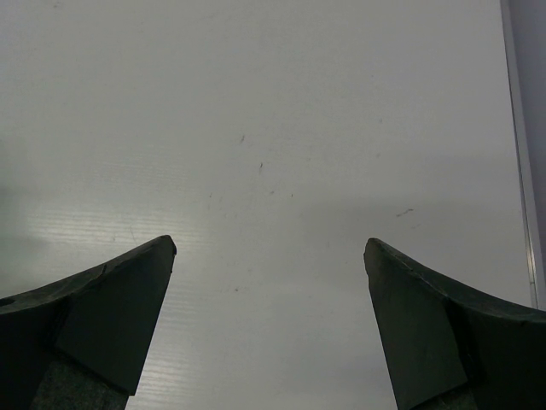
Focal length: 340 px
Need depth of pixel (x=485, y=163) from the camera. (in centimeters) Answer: Approx. 34.5 centimeters.
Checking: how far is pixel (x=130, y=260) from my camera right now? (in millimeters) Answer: Approx. 112 millimeters.
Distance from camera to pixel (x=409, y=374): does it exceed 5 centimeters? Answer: Yes.
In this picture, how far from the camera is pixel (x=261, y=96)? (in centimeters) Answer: Approx. 35.9 centimeters.
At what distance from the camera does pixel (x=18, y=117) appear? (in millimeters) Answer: Approx. 350 millimeters.
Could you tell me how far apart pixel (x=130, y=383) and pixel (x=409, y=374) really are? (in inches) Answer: Approx. 3.5 inches.
